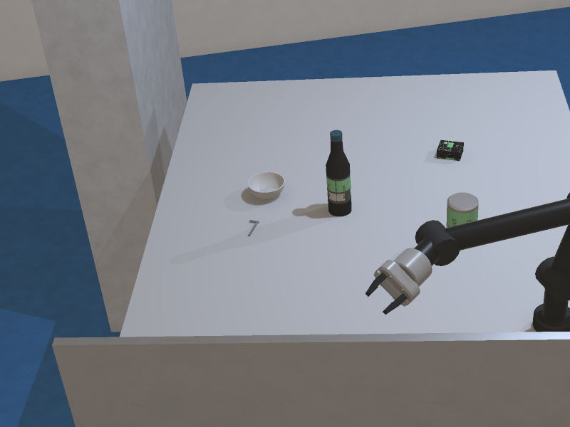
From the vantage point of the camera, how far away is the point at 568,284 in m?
2.035

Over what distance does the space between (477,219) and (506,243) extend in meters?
0.097

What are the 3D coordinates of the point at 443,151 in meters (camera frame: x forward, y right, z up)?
(2.699, 0.431, 0.168)

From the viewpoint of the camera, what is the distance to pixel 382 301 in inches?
88.80

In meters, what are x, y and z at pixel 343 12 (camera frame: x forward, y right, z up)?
(5.316, 0.315, 1.078)

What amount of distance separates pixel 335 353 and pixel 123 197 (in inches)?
63.13

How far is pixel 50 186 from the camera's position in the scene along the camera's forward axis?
439.7 cm

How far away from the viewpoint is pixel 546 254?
7.703 ft

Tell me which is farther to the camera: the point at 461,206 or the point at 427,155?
the point at 427,155

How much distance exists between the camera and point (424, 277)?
6.438 feet

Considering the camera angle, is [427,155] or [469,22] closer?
[427,155]

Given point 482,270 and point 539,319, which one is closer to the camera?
point 539,319

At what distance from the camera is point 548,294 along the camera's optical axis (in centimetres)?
207.7

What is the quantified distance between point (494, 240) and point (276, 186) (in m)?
0.792

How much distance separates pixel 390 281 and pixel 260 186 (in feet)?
2.585

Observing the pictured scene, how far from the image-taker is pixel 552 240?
239.0 cm

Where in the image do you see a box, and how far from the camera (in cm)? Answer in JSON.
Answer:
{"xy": [449, 150], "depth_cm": 269.2}

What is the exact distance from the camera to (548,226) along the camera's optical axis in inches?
78.11
